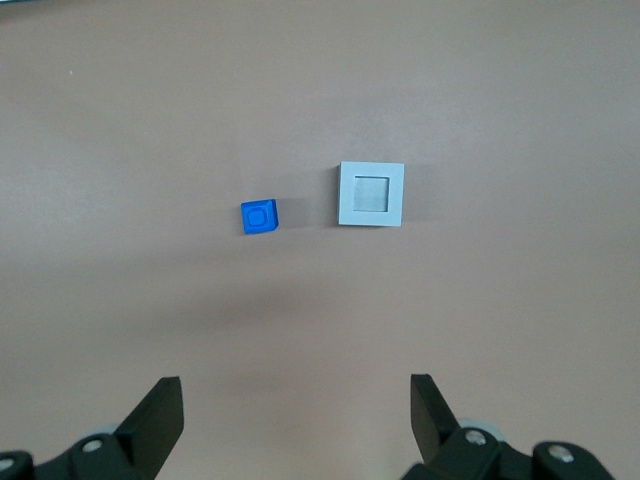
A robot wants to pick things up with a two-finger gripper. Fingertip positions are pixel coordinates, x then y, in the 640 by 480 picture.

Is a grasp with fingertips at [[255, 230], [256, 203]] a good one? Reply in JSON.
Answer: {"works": false, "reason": "too_narrow"}

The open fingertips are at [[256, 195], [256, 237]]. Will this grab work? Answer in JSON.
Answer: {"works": true}

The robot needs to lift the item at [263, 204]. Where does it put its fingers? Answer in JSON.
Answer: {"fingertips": [[239, 218], [283, 213]]}

